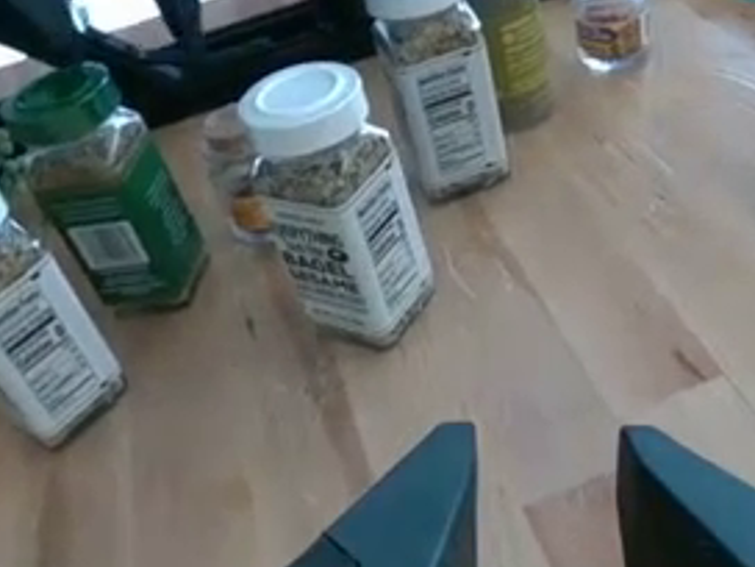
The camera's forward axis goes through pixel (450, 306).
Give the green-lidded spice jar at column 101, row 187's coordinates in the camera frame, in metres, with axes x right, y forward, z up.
-0.150, 0.370, 0.050
